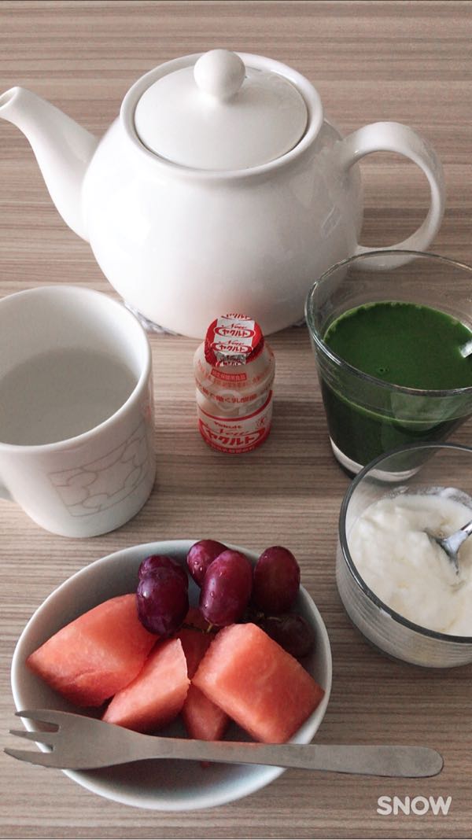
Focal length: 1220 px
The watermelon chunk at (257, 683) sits forty-nine centimetres from the camera.
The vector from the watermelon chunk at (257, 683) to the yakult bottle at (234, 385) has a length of sixteen centimetres.
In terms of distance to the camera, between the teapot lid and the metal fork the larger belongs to the teapot lid.
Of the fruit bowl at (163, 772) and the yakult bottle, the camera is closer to the fruit bowl.
